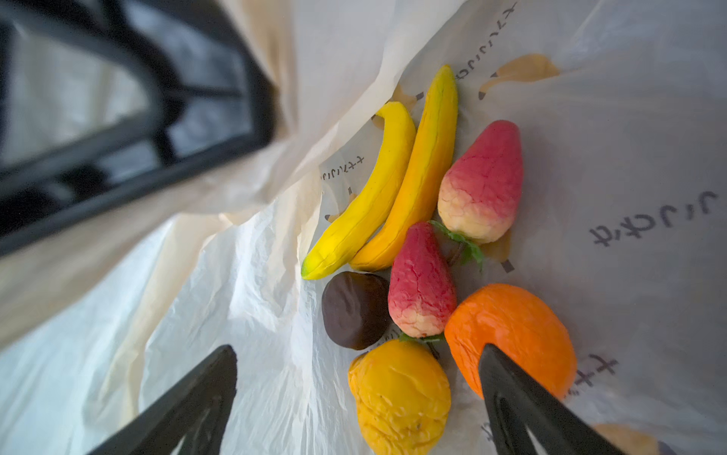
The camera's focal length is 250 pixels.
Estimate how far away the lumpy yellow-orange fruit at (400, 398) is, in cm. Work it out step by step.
Physical span ~ 5.9 cm
Opposite edges: (356, 409), (449, 386)
Apparent span = sqrt((449 - 356)**2 + (409 - 386)**2) = 96 px
Distance = focal length * physical span / apparent span = 250 * 5.9 / 96 = 15.4 cm
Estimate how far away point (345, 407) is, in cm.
23.0
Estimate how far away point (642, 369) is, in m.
0.119
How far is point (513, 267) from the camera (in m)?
0.163
